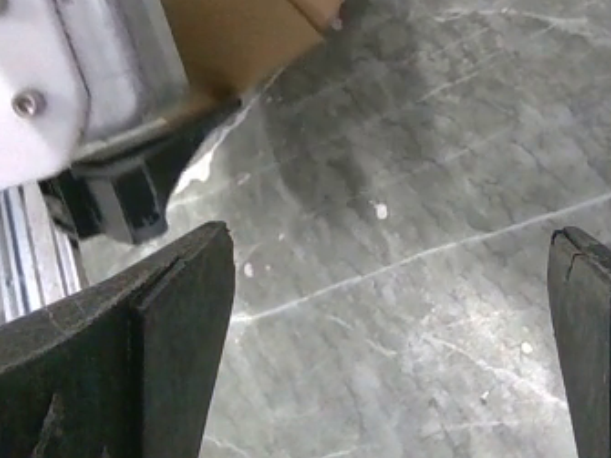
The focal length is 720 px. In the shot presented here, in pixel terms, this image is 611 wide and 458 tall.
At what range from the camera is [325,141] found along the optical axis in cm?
37.8

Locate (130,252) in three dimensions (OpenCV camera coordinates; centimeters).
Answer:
(-11.1, 1.4, 48.9)

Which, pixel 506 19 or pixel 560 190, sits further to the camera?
pixel 506 19

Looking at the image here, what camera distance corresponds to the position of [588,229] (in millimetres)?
269

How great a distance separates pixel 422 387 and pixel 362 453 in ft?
0.145

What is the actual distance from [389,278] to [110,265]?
0.772 feet

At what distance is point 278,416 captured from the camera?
1.226 ft

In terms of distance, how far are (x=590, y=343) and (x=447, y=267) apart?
0.204m

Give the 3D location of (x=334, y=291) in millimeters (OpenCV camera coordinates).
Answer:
(15, 30, 358)

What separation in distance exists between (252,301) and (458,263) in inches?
5.19

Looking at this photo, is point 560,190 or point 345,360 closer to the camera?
point 560,190

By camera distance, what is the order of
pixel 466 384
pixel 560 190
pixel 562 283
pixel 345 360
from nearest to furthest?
1. pixel 562 283
2. pixel 560 190
3. pixel 466 384
4. pixel 345 360

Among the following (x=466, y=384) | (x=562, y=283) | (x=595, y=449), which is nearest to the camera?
(x=595, y=449)

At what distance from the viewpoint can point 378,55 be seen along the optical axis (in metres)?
0.360

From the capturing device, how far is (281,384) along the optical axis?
14.76 inches

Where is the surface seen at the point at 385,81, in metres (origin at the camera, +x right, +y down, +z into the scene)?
(0.040, -0.074, 0.354)

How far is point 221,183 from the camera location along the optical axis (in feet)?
1.423

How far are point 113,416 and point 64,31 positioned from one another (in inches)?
3.14

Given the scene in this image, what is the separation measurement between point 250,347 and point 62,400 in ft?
1.029

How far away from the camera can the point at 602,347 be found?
103mm

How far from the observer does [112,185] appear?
0.215m

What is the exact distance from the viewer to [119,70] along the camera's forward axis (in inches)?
5.75
